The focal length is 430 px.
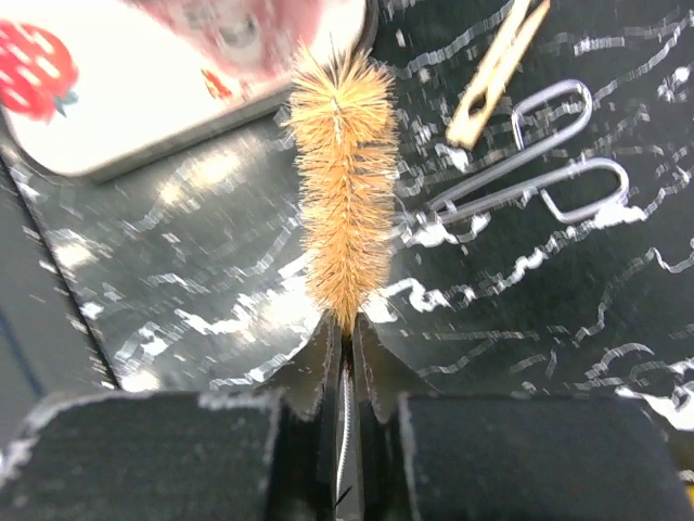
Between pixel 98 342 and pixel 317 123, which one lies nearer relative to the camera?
pixel 317 123

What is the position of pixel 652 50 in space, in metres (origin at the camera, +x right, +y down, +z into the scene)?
(0.173, -0.123, 0.241)

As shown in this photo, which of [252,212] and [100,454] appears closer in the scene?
[100,454]

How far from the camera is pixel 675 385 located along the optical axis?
0.845 feet

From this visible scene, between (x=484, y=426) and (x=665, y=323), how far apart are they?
287 mm

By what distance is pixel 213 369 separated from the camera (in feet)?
1.00

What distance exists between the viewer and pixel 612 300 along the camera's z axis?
0.847 ft

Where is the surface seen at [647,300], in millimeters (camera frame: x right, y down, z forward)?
(180, 21, 255)

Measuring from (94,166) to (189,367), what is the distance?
0.506ft

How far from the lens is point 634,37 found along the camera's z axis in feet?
0.79

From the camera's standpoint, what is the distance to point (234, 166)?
28.6 cm

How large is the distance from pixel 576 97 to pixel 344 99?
0.21 meters

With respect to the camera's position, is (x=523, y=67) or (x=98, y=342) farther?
(x=98, y=342)

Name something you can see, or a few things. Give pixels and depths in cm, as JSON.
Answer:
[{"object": "metal forceps", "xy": [541, 179], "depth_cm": 25.5}, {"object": "wooden clamp", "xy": [497, 73], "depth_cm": 24.2}, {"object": "tan bristle brush", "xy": [345, 186], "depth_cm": 11.2}]

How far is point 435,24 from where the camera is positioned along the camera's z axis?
25.7 cm

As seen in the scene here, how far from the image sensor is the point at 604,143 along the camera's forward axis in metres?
0.25

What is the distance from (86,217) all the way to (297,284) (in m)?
0.17

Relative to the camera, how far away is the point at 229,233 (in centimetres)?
29.2
